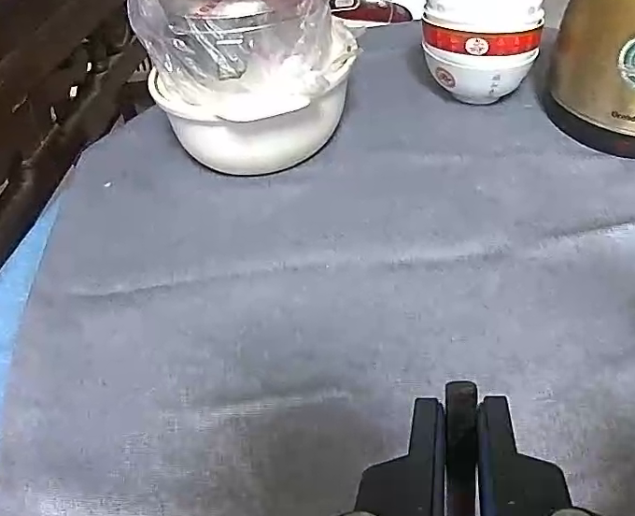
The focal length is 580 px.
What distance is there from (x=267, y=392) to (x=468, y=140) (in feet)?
0.98

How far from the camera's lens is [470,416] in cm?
11.6

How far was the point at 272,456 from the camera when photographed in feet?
1.04

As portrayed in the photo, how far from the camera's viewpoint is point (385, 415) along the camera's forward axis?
327 mm

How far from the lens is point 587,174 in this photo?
45.7 cm

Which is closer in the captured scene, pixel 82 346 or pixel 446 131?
pixel 82 346

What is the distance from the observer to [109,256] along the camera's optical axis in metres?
0.44

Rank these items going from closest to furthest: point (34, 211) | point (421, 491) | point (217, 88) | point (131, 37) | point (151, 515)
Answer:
point (421, 491)
point (151, 515)
point (217, 88)
point (34, 211)
point (131, 37)

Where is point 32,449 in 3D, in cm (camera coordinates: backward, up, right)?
(-32.9, -12.0, -19.3)

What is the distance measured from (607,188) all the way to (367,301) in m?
0.24

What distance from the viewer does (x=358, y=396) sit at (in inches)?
13.29

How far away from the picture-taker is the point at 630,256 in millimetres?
386

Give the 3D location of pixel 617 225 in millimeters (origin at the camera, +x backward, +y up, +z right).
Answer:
(-411, 27, 237)

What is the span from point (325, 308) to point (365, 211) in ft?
0.33

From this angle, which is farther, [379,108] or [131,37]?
[131,37]

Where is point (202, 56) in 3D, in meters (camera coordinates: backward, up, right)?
(-0.407, 0.148, -0.092)

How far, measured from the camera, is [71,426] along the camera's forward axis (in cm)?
33.9

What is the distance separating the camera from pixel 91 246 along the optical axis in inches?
17.82

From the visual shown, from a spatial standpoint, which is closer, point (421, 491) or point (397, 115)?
point (421, 491)

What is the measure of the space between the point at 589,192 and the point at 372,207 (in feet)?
0.61

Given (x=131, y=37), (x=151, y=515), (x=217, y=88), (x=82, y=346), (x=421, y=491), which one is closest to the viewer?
(x=421, y=491)

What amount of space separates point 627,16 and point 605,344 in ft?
0.91

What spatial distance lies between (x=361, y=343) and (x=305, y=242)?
4.03 inches
